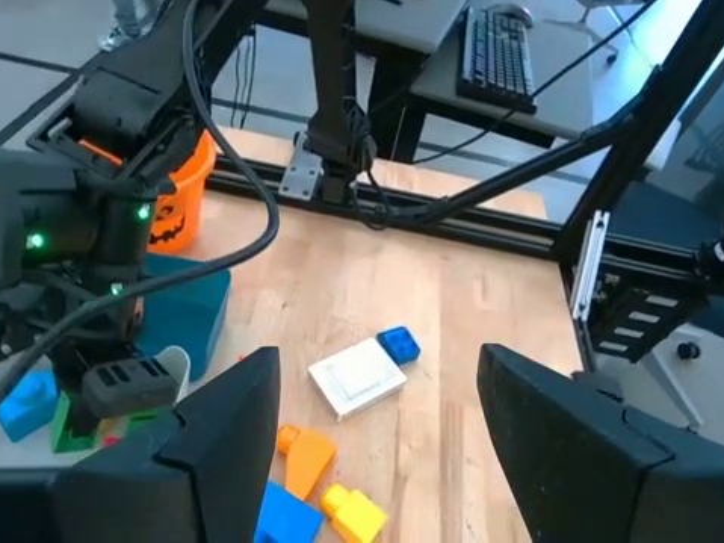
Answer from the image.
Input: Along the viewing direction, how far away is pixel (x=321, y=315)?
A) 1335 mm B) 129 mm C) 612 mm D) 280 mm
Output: C) 612 mm
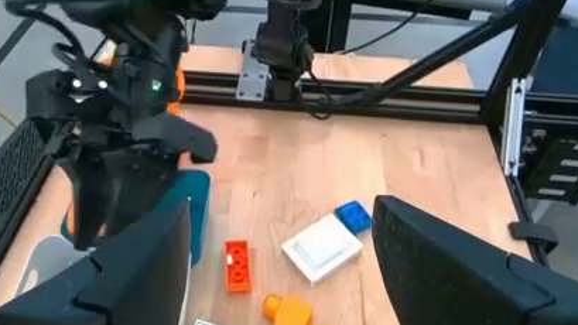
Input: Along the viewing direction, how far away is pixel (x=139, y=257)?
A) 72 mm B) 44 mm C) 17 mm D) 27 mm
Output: A) 72 mm
